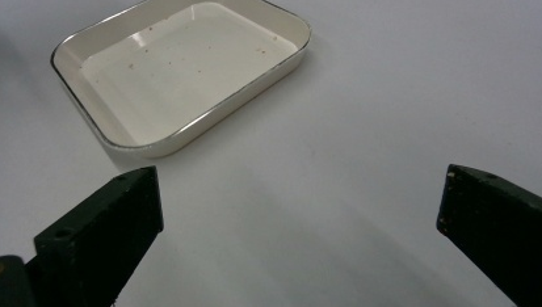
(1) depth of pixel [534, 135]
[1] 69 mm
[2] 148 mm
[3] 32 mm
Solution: 2
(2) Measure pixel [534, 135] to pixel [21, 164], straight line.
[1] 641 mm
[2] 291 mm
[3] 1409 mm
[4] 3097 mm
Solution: 2
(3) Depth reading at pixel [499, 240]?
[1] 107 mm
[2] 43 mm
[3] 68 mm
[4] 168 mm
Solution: 3
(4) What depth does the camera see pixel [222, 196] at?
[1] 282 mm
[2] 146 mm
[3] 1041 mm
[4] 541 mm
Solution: 2
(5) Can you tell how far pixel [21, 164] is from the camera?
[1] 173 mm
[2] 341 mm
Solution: 1
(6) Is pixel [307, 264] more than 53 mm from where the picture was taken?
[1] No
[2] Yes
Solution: 2
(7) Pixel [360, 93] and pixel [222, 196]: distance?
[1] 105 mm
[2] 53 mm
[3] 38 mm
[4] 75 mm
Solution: 1
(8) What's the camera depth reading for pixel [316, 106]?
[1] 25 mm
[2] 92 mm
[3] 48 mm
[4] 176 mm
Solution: 4
